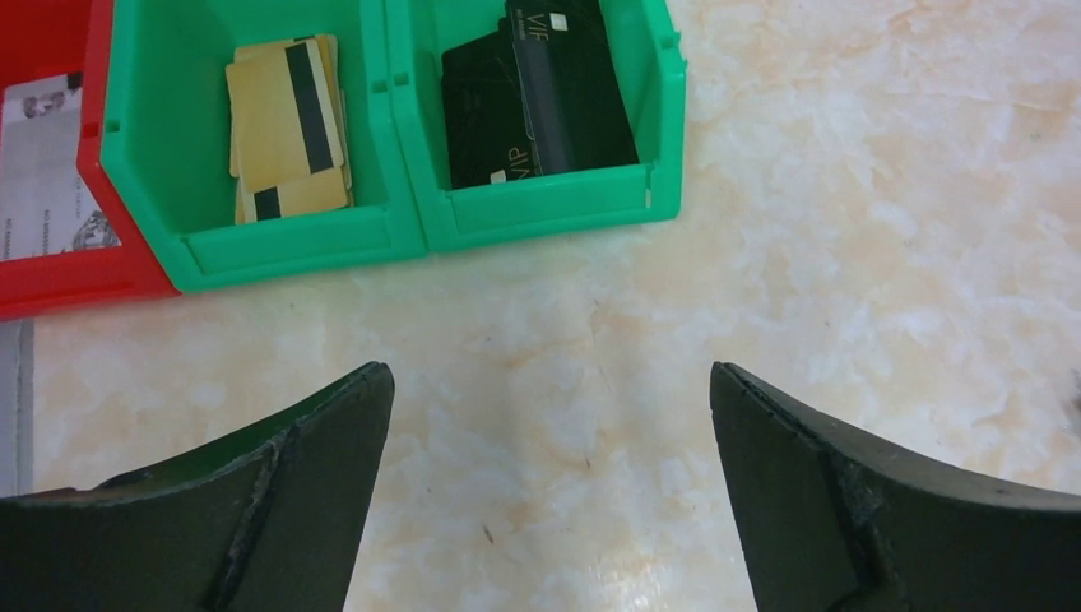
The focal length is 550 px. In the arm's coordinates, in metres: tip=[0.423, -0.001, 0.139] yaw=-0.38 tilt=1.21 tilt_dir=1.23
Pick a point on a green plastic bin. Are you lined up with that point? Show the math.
Green plastic bin: at (177, 38)
Going straight down, the gripper lands at: (571, 430)
Offset right in the picture ~ -0.190 m
Offset up in the picture ~ 0.182 m
Picture right, in the arm's axes = (cos(yaw), sin(yaw)) = (cos(-0.38), sin(-0.38)) = (0.929, -0.371)
Picture up, in the arm's axes = (-sin(yaw), cos(yaw)) = (0.371, 0.929)
Move = offset right * picture right + offset up * picture up = -0.190 * (0.929, -0.371) + 0.182 * (0.371, 0.929) = (-0.109, 0.240) m
Target = tip + move = (0.423, -0.001) + (-0.109, 0.240) = (0.314, 0.239) m
Length of the move = sqrt((-0.109)**2 + 0.240**2) = 0.264 m
Lined up (within 0.02 m)? 0.264 >= 0.02, so no
